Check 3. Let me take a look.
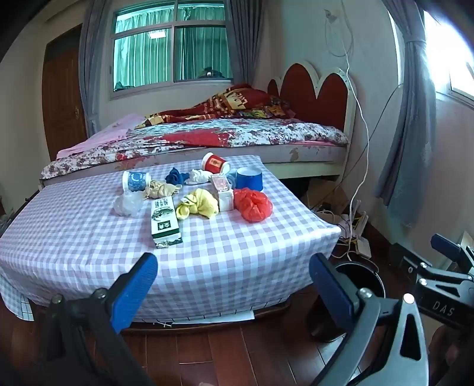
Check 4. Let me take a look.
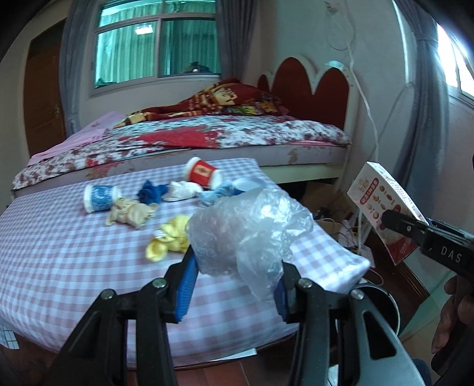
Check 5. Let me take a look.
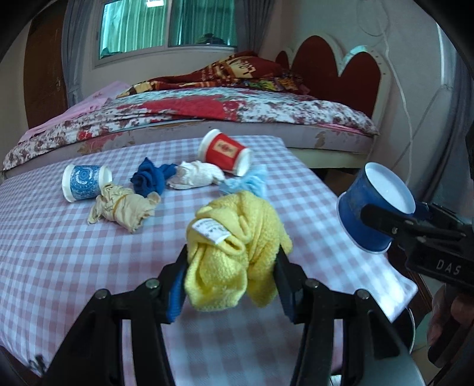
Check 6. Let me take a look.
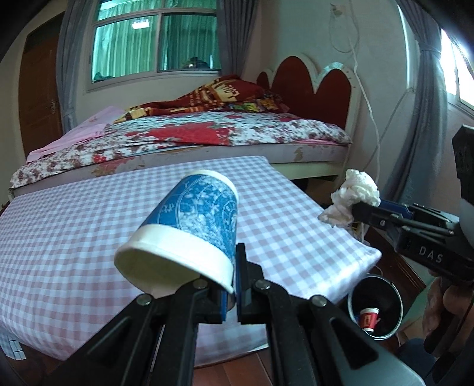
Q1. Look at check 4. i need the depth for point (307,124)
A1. 0.827 metres

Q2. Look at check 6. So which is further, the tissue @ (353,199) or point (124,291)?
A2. Point (124,291)

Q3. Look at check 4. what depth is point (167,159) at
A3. 0.631 metres

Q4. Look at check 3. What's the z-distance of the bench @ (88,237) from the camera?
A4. 0.329 metres

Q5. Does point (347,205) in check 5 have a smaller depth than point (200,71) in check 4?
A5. Yes

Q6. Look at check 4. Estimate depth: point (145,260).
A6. 0.257 metres

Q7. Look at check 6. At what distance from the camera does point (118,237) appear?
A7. 0.295 metres

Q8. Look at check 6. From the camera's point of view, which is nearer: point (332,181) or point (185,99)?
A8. Point (332,181)

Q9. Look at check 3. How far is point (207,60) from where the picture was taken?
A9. 1.861 metres

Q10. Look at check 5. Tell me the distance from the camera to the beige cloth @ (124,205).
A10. 0.205 metres

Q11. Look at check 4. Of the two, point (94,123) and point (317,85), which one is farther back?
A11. Point (94,123)

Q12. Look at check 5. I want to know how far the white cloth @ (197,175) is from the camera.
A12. 0.275 metres

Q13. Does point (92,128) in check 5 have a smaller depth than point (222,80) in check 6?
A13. Yes

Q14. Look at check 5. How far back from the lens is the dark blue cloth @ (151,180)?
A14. 0.240 metres

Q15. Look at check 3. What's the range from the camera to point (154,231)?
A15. 0.306 metres

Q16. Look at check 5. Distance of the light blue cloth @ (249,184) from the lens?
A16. 0.263 metres

